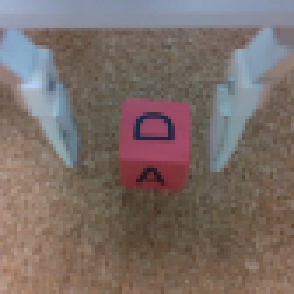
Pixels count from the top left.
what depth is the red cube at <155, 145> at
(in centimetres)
18
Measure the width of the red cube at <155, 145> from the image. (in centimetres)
3
